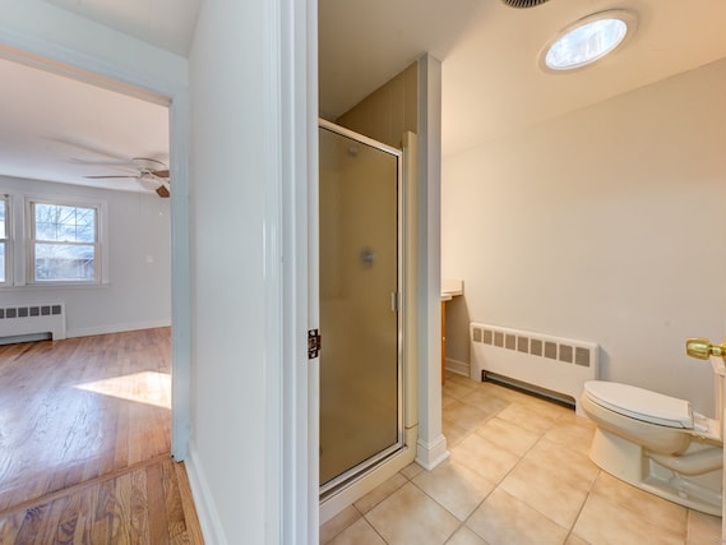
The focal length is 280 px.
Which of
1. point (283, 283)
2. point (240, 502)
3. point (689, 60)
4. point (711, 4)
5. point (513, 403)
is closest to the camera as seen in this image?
point (283, 283)

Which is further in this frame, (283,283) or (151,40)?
(151,40)

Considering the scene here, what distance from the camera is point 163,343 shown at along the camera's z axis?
3.91 m

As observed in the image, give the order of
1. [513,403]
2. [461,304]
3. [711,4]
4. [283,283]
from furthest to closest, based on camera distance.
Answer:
[461,304] → [513,403] → [711,4] → [283,283]

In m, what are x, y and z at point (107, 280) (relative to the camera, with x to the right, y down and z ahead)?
(-3.86, 0.12, 4.41)

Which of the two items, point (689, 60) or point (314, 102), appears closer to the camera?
point (314, 102)

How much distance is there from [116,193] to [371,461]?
5330mm

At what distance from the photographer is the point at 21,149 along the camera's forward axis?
2.87 meters

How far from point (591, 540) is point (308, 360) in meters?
1.39

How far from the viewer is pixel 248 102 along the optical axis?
779 millimetres

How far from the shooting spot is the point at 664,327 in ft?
5.50

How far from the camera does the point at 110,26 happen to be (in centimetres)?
134

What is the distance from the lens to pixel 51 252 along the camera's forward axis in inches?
162

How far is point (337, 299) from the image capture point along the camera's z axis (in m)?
1.34

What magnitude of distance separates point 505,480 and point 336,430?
0.90 m

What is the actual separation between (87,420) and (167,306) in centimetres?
329

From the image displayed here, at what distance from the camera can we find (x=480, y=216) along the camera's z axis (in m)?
2.55

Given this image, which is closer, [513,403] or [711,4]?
[711,4]

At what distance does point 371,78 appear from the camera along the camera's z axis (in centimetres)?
174

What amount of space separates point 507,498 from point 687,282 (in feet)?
5.35

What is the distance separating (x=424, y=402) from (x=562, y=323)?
52.2 inches

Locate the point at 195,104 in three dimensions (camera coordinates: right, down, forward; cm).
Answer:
(-81, -82, 139)

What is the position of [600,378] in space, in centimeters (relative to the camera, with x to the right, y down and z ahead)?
(166, 74, 190)
